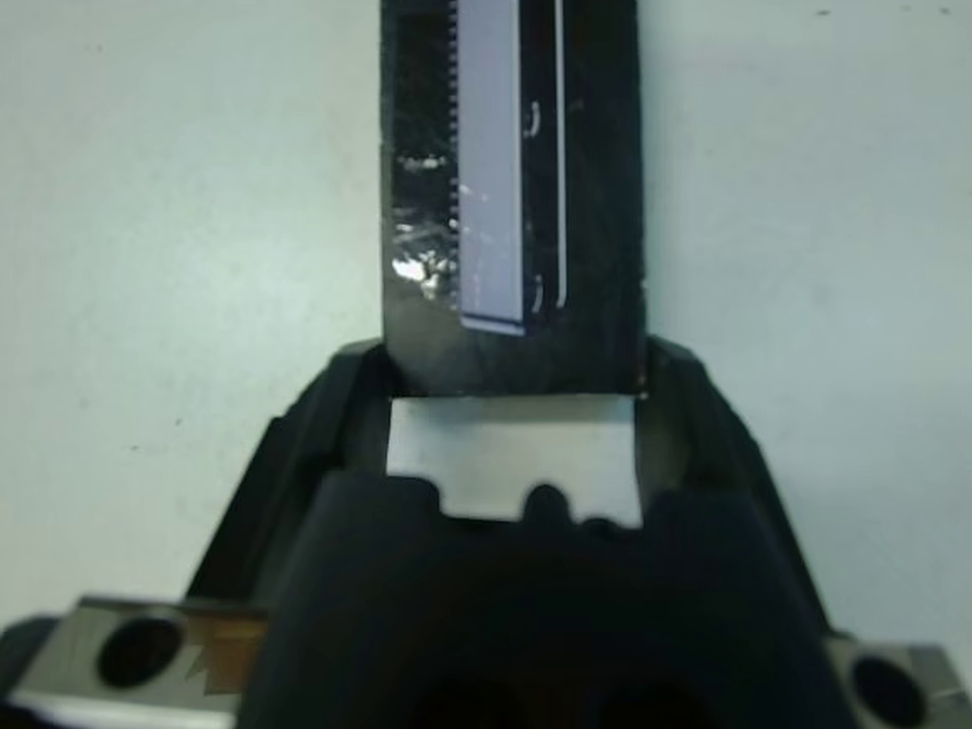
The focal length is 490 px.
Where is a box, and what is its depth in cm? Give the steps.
Pixel: (511, 89)
Edge pixels: (382, 192), (640, 189)
Size in the image = sqrt((640 - 382)**2 + (192 - 189)**2) = 258 px
True size ~ 5.8 cm
Distance from the camera = focal length * true size / size in the image = 490 * 5.8 / 258 = 11.0 cm
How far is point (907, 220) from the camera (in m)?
0.131
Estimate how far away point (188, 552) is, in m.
0.139
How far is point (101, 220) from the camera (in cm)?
14.2
